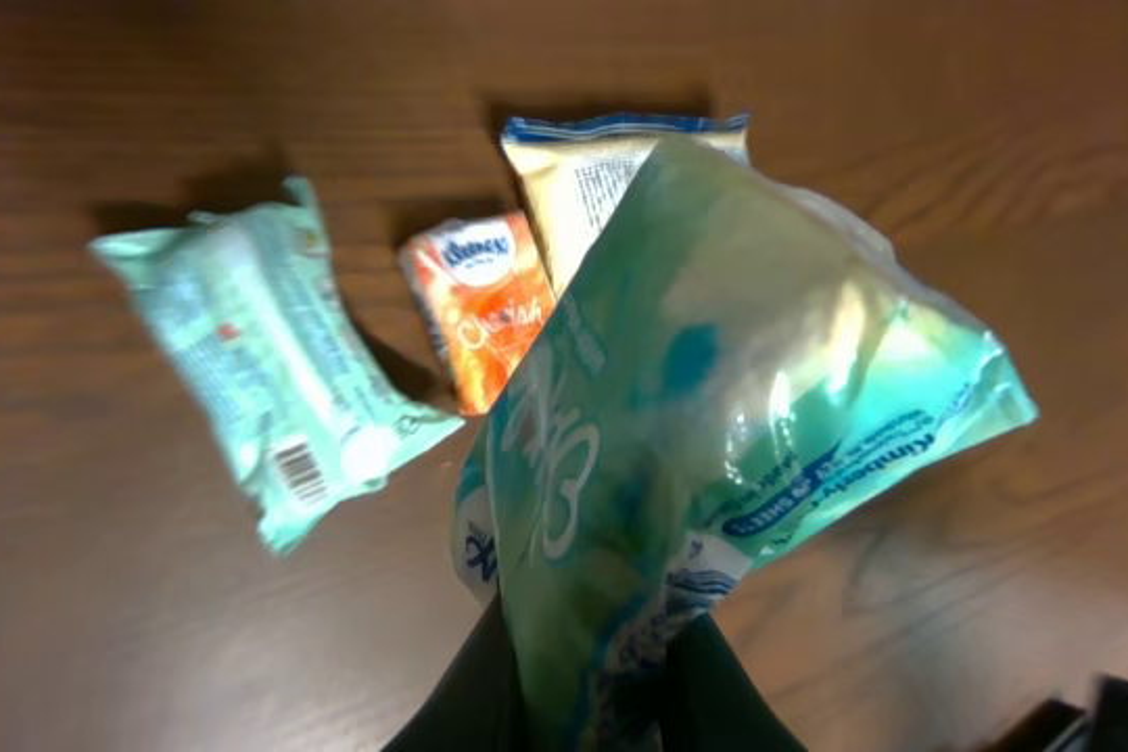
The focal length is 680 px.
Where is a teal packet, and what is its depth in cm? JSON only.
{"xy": [228, 278], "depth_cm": 21.9}
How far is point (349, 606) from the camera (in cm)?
27.4
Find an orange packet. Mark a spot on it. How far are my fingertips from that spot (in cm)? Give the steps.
Where the fingertips would meet: at (572, 617), depth ≈ 9.5 cm
Orange packet: at (471, 262), depth ≈ 27.0 cm
Ahead = object depth - fingertip depth = 27.0 - 9.5 = 17.5 cm
Right of the fingertips ≈ -4.2 cm
Down from the fingertips ≈ -8.0 cm
Distance = √(ahead² + right² + down²) = √(17.5² + (-4.2)² + (-8.0)²) = 19.7 cm
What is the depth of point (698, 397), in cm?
6.7
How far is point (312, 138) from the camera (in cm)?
26.7
